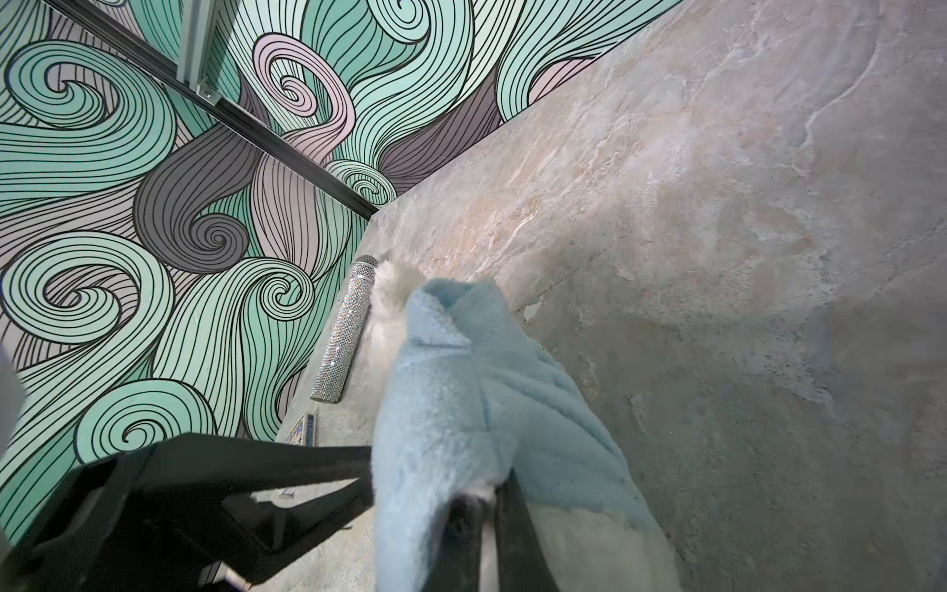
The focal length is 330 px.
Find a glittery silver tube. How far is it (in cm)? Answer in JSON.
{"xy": [346, 329], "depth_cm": 51.9}
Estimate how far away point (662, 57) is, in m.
0.321
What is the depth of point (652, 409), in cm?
19.3
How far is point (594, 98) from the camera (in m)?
0.369
